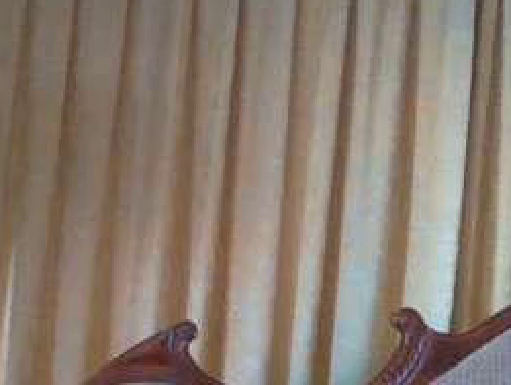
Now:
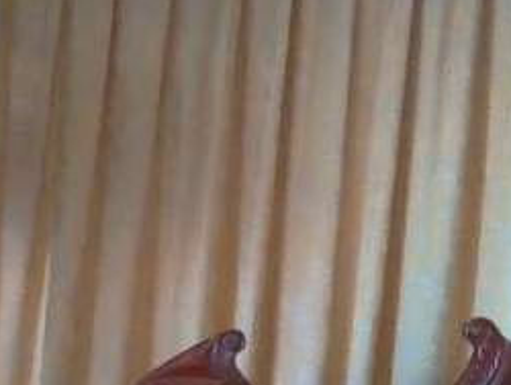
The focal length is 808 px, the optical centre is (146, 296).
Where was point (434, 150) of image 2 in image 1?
[367, 156]
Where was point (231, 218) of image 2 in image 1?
[184, 218]
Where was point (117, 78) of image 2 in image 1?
[76, 88]
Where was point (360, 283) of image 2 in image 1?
[302, 278]
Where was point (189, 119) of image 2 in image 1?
[143, 127]
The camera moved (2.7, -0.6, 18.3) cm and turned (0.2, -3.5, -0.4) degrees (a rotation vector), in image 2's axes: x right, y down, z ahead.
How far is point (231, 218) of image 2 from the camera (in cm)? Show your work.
Match in image 1: (184, 218)
Lens distortion: small
Without the rotation = (184, 218) rotated by (-0.2, 3.5, 0.4) degrees = (234, 221)
Disparity in x = 234 − 231 = 3 px, too small to triangulate
Estimated depth ≈ 240.2 cm
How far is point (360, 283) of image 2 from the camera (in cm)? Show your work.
Match in image 1: (302, 278)
Lens distortion: small
Without the rotation = (302, 278) rotated by (-0.2, 3.5, 0.4) degrees = (354, 282)
Disparity in x = 354 − 360 = -6 px, too small to triangulate
Estimated depth ≈ 234.7 cm
